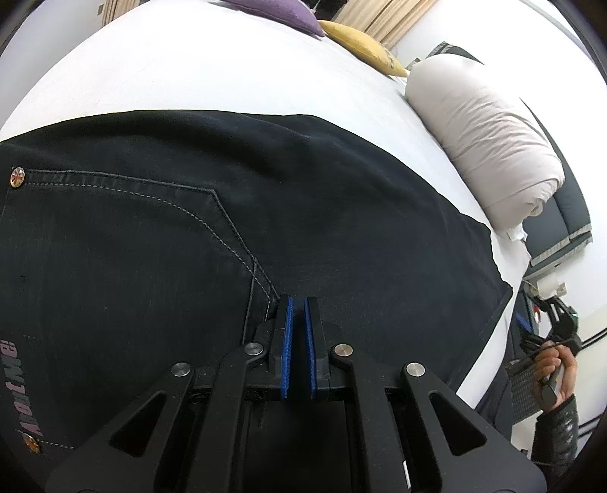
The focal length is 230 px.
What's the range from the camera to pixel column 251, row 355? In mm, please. 73
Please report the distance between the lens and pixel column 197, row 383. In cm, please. 6
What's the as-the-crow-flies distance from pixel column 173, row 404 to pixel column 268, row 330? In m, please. 0.05
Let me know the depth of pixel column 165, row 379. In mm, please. 58
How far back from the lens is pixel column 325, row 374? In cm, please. 7
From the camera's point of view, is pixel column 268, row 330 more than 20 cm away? No
